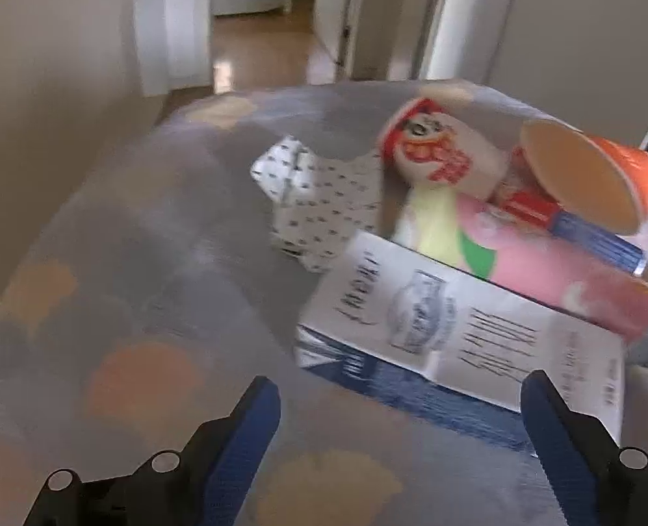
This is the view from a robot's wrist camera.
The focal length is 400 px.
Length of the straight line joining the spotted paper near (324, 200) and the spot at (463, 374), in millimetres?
124 millimetres
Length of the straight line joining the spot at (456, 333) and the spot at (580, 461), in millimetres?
83 millimetres
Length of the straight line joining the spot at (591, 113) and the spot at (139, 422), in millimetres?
842 millimetres
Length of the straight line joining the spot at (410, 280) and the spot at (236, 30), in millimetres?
3315 millimetres
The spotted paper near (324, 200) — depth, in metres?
0.22 metres
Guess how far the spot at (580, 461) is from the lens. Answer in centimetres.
6 centimetres
